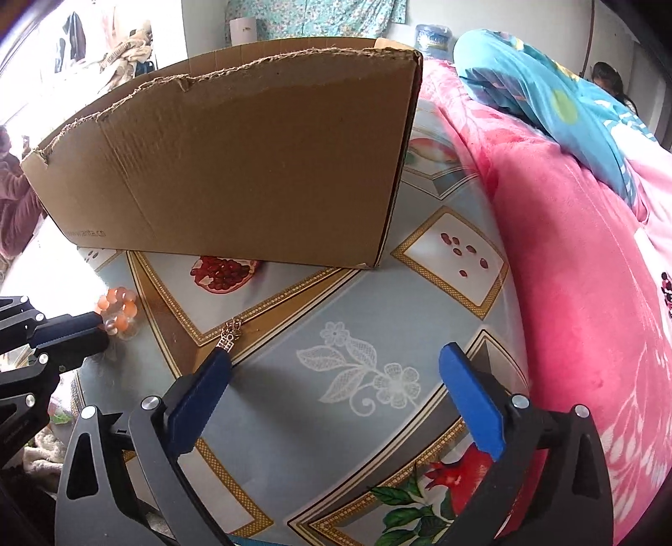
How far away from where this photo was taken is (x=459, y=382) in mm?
87

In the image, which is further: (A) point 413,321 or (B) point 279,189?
(A) point 413,321

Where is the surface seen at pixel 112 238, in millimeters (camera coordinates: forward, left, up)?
(144, 170, 31)

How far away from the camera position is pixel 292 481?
0.08 m

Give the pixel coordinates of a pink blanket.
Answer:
(580,260)

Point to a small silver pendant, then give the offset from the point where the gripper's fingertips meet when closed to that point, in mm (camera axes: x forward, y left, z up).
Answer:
(228, 338), offset (-8, 54, 6)

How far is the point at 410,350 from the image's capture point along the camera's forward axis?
11.7cm

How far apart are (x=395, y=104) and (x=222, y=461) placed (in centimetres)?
15.8

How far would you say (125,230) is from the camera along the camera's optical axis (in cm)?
13.5

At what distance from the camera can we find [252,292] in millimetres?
139

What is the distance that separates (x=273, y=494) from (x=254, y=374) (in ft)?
0.19

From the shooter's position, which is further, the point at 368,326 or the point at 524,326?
the point at 524,326

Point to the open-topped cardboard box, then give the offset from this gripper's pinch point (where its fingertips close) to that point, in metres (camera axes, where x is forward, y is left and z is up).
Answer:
[234,168], offset (-0.033, 0.042, 0.083)

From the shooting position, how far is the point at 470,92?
304 millimetres

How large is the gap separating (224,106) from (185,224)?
0.254 ft

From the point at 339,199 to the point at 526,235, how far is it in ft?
0.55

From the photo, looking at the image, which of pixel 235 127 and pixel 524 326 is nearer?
pixel 235 127

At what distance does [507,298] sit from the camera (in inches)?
5.35

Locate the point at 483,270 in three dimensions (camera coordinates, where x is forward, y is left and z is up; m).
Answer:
(0.143, -0.094, 0.005)

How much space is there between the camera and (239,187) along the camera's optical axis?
0.10 m
